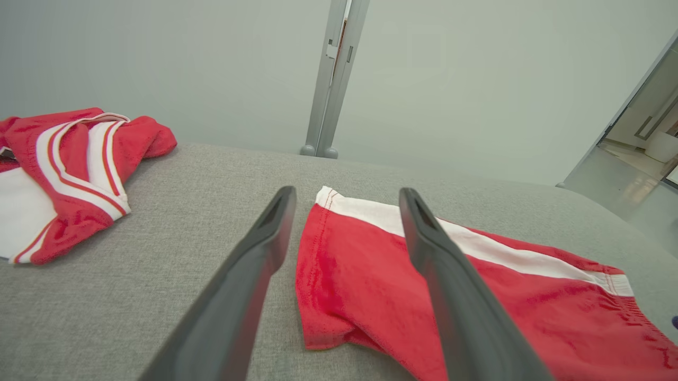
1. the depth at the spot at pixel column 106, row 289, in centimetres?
Around 16.3 cm.
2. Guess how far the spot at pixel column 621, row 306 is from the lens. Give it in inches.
Around 8.6 in.
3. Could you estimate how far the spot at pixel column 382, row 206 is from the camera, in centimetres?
Around 26.5 cm.
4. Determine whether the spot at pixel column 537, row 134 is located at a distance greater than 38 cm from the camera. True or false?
True.
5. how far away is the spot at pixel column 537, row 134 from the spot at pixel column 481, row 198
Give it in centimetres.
Around 62.6 cm.
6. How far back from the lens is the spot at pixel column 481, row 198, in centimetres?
Around 40.1 cm.
